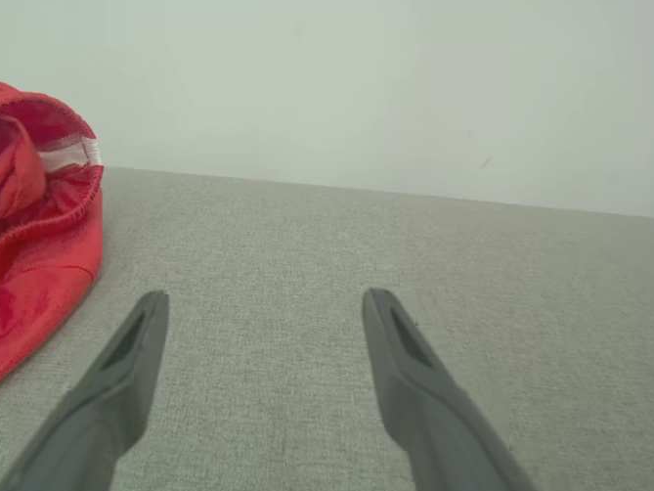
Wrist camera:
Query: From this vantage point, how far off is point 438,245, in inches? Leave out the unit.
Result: 14.9
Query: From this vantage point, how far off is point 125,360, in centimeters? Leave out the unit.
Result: 8.0
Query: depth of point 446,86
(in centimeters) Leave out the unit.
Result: 62.4
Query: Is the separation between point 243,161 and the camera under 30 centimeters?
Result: no
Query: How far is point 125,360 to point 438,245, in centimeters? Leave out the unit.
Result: 32.3
